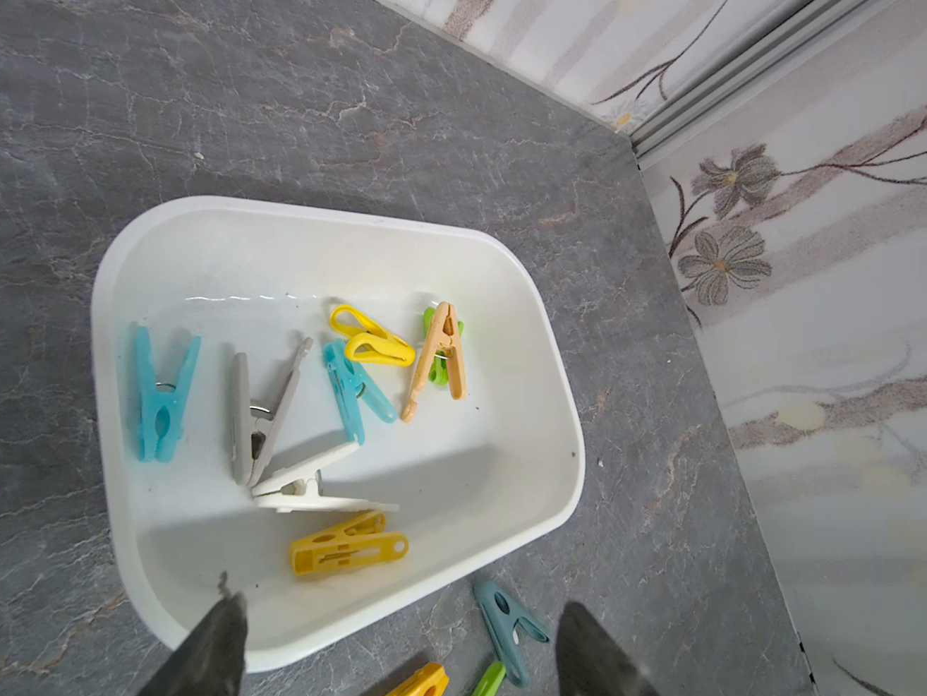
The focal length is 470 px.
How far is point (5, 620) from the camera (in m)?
0.166
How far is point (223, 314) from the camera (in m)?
0.241
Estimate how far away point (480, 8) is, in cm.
48.3
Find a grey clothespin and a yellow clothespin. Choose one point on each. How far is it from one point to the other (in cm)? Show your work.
Grey clothespin: pixel (255, 428), depth ≈ 22.2 cm
Yellow clothespin: pixel (373, 345), depth ≈ 26.2 cm
Offset in the image plane ≈ 6.5 cm
Depth offset = 26.2 − 22.2 = 4.0 cm
Total distance = √(offset in the image plane² + depth offset²) = √(6.5² + 4.0²) = 7.6 cm
